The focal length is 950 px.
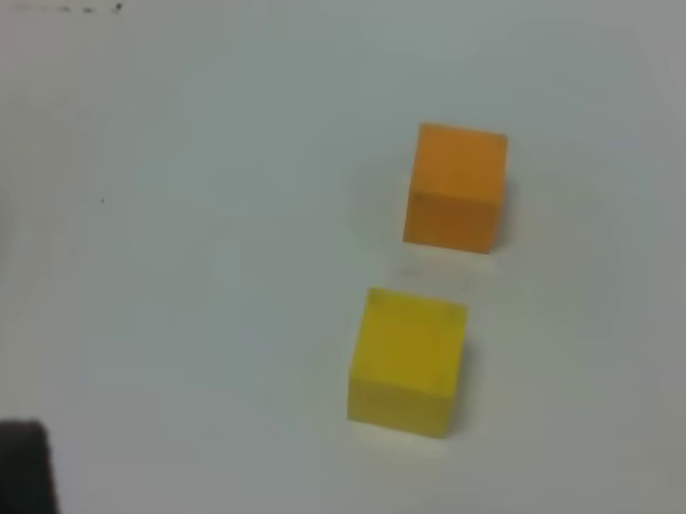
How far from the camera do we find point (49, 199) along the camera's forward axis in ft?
1.504

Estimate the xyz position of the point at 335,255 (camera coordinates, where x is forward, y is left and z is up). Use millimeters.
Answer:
(440, 4, 1)

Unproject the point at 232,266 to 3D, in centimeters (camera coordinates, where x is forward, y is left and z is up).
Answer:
(43.5, 5.1, -0.4)

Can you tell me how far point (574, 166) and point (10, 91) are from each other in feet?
0.971

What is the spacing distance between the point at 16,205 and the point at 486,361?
23.2 cm

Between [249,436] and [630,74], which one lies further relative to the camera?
[630,74]

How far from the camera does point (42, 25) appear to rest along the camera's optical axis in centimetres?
53.6

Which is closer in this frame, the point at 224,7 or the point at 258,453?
the point at 258,453

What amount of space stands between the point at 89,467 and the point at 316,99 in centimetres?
22.5

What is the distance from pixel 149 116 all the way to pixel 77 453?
0.619ft

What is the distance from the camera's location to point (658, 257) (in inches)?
17.43

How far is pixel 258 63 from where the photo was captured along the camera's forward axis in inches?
20.44

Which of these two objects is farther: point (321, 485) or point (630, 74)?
point (630, 74)

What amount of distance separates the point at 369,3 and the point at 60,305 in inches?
10.06

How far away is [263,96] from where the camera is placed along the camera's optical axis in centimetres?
50.4

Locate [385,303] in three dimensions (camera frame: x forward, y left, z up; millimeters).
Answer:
(379, -17, -19)

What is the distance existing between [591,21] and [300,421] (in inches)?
11.86

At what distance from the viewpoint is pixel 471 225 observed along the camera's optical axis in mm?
425

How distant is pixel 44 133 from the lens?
484 millimetres

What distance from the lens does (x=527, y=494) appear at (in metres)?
0.373

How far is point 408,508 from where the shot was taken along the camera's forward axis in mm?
368
